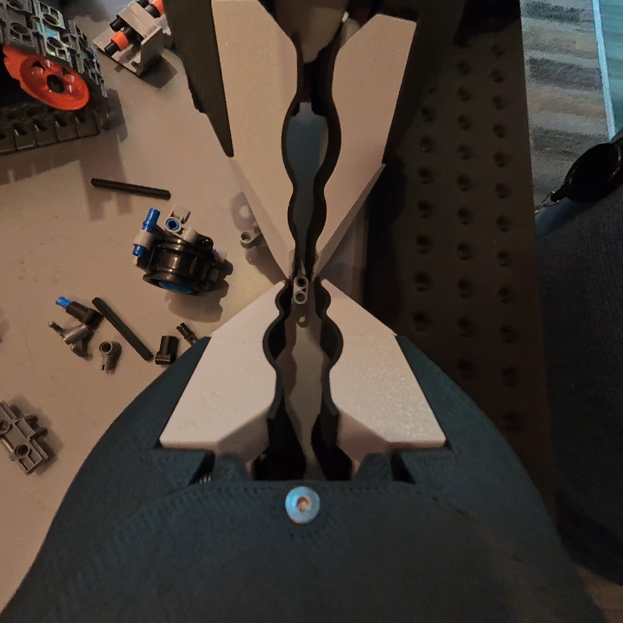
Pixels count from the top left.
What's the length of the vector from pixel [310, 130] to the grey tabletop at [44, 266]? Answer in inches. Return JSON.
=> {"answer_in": 7.3}
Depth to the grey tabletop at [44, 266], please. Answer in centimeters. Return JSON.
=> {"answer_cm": 15.8}
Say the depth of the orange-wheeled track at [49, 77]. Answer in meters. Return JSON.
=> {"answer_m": 0.154}
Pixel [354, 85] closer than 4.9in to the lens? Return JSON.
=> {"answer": true}
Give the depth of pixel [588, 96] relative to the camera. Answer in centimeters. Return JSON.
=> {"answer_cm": 165.4}
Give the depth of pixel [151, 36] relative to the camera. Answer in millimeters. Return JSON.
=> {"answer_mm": 170}
